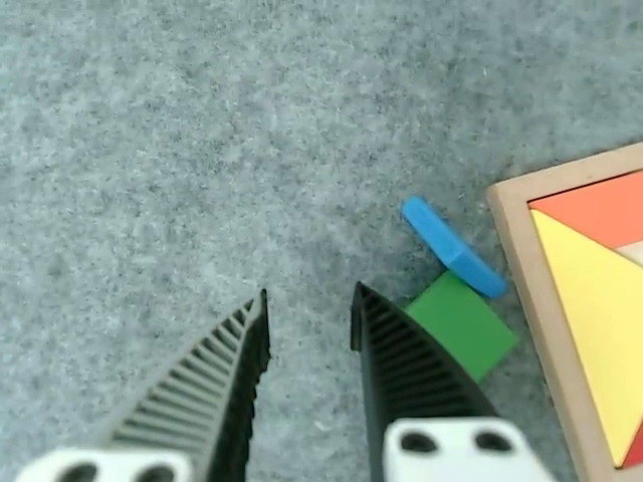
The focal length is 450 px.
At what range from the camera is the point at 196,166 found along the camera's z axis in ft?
0.580

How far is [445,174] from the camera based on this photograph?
0.593 feet

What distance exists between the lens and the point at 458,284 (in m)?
0.164

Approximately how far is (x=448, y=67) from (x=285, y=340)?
12.8 centimetres

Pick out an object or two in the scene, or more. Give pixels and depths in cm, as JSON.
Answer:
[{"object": "green square", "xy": [462, 323], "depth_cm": 16.3}]

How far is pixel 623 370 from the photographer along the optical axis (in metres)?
0.164

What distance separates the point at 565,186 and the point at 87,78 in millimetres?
189

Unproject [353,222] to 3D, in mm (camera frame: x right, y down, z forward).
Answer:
(13, -7, 177)

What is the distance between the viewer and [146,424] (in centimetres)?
8.3

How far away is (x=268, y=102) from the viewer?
0.596 ft

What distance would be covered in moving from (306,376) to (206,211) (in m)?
0.073

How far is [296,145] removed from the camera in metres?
0.180

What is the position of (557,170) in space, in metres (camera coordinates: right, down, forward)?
(0.090, -0.026, 0.172)

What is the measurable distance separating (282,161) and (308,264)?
4.2 centimetres

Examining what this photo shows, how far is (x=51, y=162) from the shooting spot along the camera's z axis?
0.176 m

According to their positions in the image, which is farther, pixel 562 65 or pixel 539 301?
pixel 562 65
